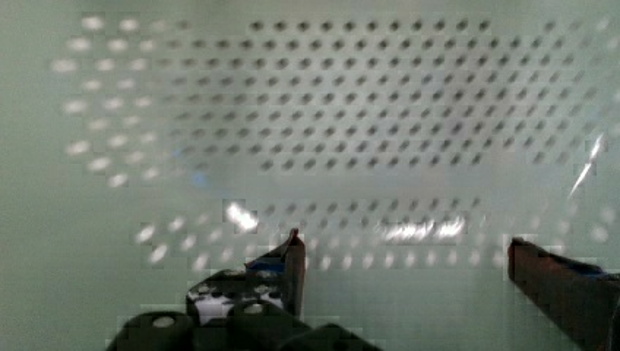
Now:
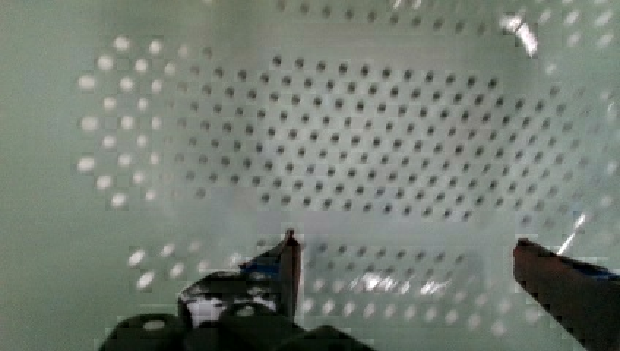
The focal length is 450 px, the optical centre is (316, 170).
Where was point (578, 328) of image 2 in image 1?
on the gripper
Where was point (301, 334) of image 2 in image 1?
on the gripper
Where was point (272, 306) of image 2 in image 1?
on the gripper
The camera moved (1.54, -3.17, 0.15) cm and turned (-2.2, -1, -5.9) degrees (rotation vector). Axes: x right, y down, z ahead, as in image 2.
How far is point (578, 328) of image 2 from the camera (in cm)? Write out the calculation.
In image 1: it moves with the camera, so can't triangulate
Depth by eye ~ 13.1 cm
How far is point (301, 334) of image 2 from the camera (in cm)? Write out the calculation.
In image 1: it moves with the camera, so can't triangulate
Depth by eye ~ 8.9 cm
